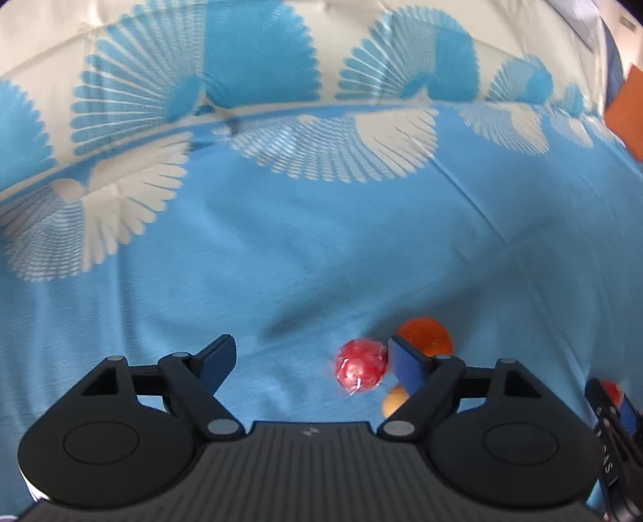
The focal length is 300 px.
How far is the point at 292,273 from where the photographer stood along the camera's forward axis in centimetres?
20.8

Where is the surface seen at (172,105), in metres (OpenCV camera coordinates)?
(-0.142, -0.165, 0.245)

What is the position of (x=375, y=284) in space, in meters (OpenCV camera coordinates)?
(0.044, 0.011, 0.205)

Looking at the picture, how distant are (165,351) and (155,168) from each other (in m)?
0.186

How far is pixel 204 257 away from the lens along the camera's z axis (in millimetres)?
211

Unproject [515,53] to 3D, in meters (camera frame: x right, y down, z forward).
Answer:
(0.370, -0.393, 0.343)

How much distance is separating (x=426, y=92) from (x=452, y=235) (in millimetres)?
260

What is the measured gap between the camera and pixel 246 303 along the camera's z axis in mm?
193

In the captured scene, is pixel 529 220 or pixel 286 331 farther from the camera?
pixel 529 220

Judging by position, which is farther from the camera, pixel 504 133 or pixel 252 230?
pixel 504 133

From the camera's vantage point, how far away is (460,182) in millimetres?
274

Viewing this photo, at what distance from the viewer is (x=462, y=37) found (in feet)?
0.999

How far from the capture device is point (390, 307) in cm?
19.6

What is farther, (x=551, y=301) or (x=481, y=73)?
(x=481, y=73)

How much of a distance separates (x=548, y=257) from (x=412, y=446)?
0.921 ft

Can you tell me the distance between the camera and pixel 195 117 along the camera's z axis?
0.870ft

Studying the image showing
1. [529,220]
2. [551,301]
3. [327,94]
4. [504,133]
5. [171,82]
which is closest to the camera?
[551,301]

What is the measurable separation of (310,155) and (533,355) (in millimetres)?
266

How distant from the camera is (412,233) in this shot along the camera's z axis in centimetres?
23.2

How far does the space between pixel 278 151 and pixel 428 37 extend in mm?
275

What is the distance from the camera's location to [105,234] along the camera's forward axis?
22.0 cm

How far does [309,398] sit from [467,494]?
133 millimetres

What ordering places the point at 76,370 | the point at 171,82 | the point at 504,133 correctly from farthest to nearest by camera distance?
1. the point at 504,133
2. the point at 171,82
3. the point at 76,370
